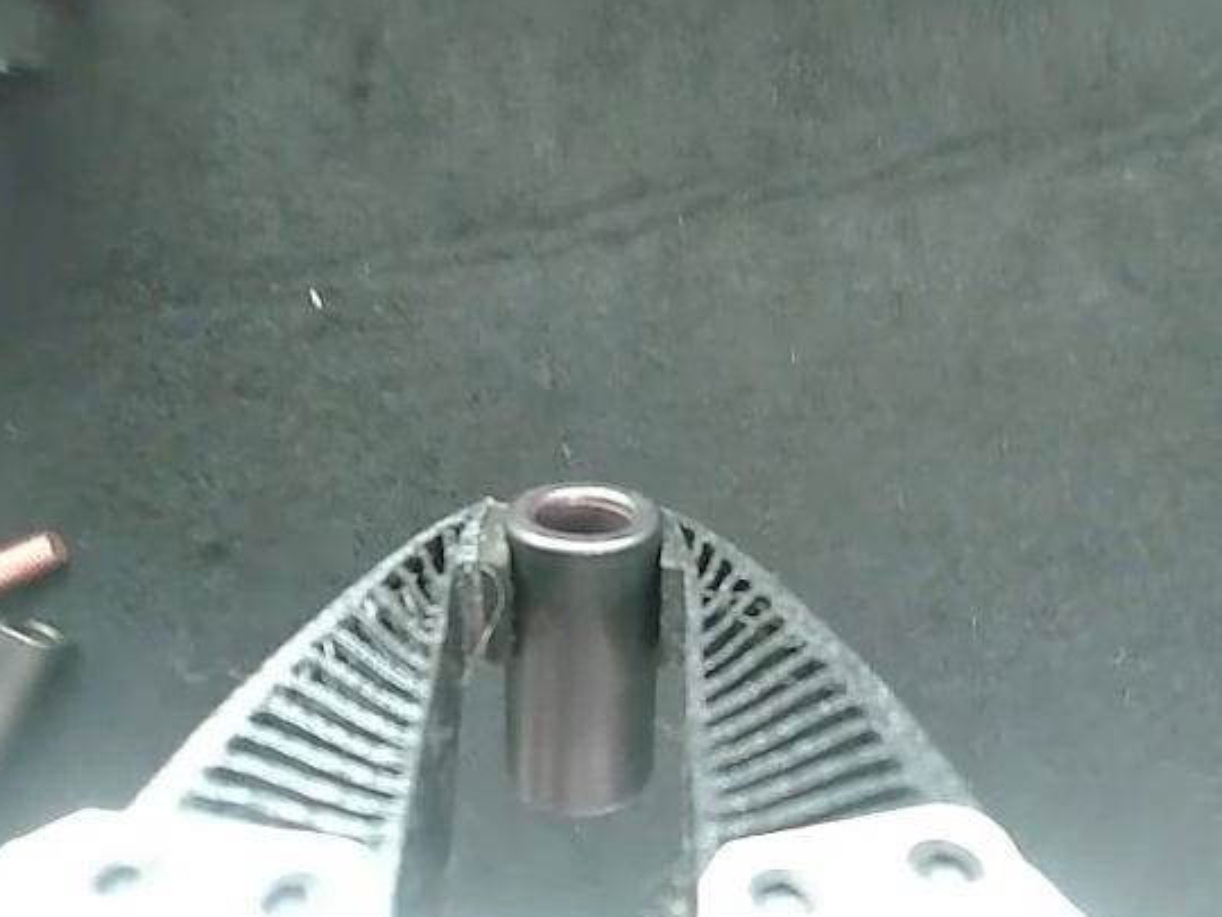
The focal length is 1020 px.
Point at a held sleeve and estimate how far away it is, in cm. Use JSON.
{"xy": [580, 664], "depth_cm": 12.4}
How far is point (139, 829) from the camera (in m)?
0.079
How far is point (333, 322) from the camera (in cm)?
25.7
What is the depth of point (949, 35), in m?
0.250
